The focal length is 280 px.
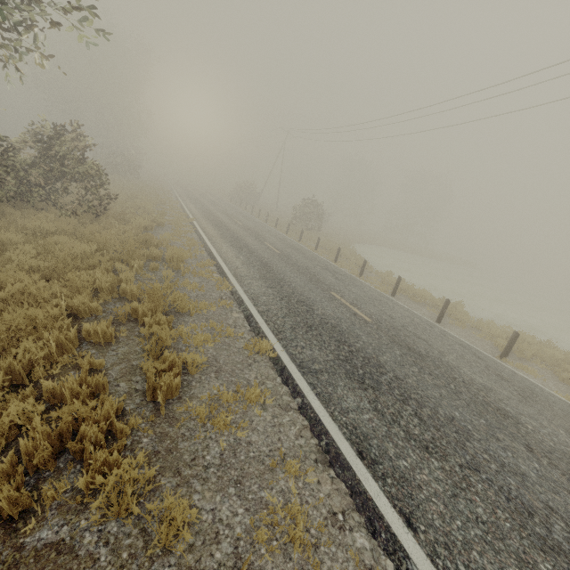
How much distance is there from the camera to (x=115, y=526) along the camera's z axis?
2.62m

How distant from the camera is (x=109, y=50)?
33.9 meters

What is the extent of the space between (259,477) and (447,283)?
2636cm

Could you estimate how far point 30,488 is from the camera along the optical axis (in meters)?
2.77

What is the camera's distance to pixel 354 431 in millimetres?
4297

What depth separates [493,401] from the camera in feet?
19.9

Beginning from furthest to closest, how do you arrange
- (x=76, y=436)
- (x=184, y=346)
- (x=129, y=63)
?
1. (x=129, y=63)
2. (x=184, y=346)
3. (x=76, y=436)

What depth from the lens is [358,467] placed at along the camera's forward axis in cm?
374

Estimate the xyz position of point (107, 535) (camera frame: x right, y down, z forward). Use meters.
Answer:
(-1.59, 2.24, 2.55)

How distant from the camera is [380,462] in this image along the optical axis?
387cm

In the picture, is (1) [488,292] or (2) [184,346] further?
(1) [488,292]

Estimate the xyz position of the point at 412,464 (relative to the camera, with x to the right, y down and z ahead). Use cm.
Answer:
(177, 249, 395)

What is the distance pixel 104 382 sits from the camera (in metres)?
3.93

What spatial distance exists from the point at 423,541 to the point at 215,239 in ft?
44.3

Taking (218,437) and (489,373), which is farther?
(489,373)

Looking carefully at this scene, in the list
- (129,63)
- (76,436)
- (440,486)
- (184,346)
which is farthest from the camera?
(129,63)

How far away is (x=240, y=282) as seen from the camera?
931cm

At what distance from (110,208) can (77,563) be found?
15.1m

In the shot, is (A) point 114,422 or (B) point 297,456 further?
(B) point 297,456

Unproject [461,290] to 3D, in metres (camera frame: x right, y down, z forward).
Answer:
(14.57, 0.48, 23.48)

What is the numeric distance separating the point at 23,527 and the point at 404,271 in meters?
26.4

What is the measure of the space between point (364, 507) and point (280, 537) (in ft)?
3.51

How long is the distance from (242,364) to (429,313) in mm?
9992
